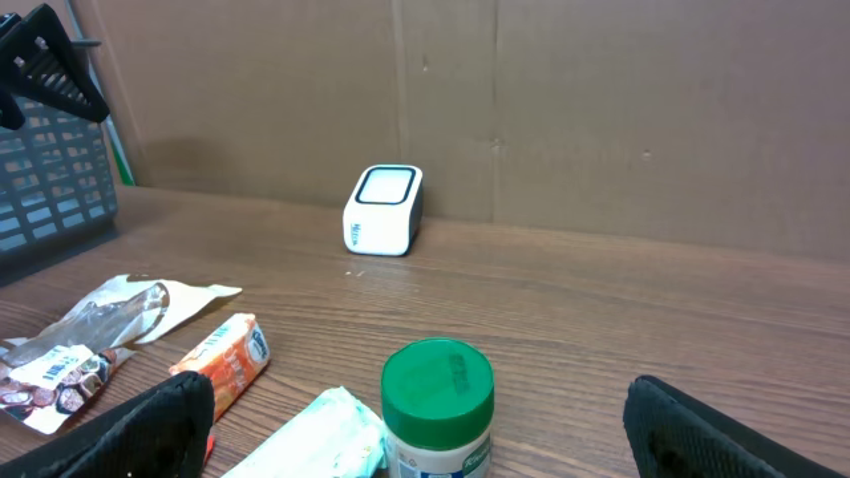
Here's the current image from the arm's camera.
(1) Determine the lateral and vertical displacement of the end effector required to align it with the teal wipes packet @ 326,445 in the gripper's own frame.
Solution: The in-plane displacement from the gripper axis to the teal wipes packet @ 326,445 amounts to 2.4 in left and 6.2 in down.
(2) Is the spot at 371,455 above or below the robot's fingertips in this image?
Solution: In the image, the spot at 371,455 is below the robot's fingertips.
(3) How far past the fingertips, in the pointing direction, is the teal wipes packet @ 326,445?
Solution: Approximately 4.6 in.
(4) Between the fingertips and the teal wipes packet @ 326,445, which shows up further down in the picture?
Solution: The teal wipes packet @ 326,445 is further down in the picture.
